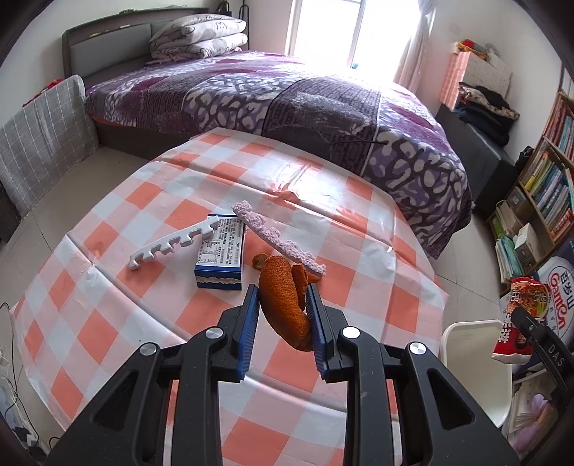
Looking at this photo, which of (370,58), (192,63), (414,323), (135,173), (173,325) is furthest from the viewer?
(370,58)

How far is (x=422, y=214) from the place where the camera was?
445 mm

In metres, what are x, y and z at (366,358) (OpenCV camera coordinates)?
(0.027, 0.039, 0.060)

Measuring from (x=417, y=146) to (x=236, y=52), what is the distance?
1.827 metres

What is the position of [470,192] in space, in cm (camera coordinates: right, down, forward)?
(50.0, -12.0, 42.0)

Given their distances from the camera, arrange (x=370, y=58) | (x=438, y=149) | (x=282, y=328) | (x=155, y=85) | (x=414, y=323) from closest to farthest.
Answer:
1. (x=282, y=328)
2. (x=414, y=323)
3. (x=438, y=149)
4. (x=155, y=85)
5. (x=370, y=58)

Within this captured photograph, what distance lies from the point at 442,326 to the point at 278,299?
0.301m

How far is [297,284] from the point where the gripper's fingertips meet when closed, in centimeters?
2.1

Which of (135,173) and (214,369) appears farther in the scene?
(135,173)

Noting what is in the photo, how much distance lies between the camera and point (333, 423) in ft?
0.550

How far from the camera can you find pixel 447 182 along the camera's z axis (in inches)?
15.61

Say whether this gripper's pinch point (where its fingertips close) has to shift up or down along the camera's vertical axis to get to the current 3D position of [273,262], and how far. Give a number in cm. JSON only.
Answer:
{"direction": "up", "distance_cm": 2.1}

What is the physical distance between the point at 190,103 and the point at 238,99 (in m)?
0.163

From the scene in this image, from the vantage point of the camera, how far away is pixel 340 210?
0.350 metres

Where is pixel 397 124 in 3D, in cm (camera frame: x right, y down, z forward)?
(30.8, -30.4, 47.8)

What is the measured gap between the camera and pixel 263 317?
23.7 cm

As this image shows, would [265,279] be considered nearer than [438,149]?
Yes

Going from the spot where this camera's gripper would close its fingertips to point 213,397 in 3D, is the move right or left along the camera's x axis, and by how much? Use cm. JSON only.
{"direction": "left", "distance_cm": 2.0}

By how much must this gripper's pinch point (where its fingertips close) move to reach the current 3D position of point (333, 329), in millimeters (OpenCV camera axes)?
(20, 1, -50)

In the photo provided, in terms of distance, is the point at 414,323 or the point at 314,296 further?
the point at 414,323

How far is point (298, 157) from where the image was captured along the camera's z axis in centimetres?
44.5

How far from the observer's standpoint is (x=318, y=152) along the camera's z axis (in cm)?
48.2

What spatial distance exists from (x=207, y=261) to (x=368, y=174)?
0.394 m

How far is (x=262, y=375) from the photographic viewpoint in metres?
0.197

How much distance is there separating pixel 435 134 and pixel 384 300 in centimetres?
58.0

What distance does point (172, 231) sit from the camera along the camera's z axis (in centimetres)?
29.4

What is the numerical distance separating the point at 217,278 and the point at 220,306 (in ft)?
0.109
